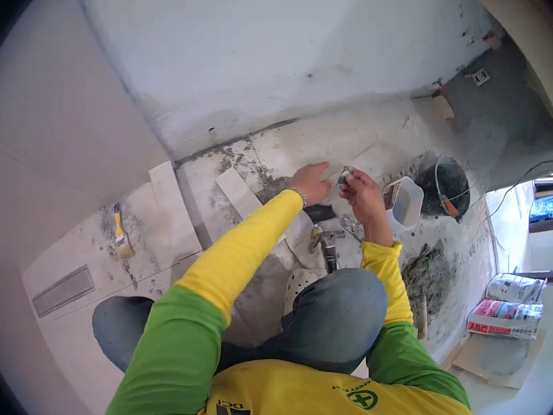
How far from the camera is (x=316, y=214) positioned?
61.8cm

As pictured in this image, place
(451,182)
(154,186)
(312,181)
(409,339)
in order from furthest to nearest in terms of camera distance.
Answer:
(451,182) > (154,186) > (312,181) > (409,339)

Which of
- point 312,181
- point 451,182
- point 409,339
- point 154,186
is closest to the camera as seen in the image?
point 409,339

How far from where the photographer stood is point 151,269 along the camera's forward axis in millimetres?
590

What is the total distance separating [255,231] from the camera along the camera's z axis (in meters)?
0.33

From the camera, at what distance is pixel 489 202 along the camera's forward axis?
927 millimetres

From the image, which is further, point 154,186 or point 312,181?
point 154,186

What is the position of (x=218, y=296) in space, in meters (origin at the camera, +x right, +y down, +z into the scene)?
(-0.076, 0.115, 0.255)

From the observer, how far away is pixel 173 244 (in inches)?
22.57

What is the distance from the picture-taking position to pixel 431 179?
2.156 feet

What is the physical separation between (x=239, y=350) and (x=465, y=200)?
3.318 feet

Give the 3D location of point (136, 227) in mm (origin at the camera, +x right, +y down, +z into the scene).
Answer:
(-460, 63, 599)

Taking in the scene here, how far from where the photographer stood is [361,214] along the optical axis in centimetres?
43.6

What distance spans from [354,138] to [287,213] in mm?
593

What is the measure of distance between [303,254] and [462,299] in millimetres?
981

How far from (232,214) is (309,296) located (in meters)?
0.41

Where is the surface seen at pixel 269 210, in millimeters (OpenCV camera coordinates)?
(-11, 5, 355)

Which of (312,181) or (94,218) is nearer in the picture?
(312,181)

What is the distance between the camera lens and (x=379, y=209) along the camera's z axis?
1.312 ft

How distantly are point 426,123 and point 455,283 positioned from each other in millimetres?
850

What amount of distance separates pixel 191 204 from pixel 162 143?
8.93 inches

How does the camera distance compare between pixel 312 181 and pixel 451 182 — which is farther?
pixel 451 182

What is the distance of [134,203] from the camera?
0.61m
